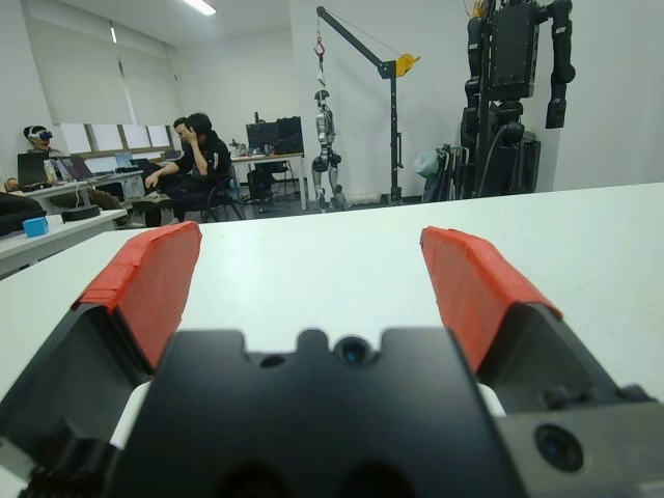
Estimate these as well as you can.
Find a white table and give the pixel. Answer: (x=342, y=243)
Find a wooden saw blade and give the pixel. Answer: I can't tell, because I don't see any wooden saw blade.
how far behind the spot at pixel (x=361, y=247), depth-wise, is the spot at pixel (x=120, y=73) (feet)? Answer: 12.1 feet
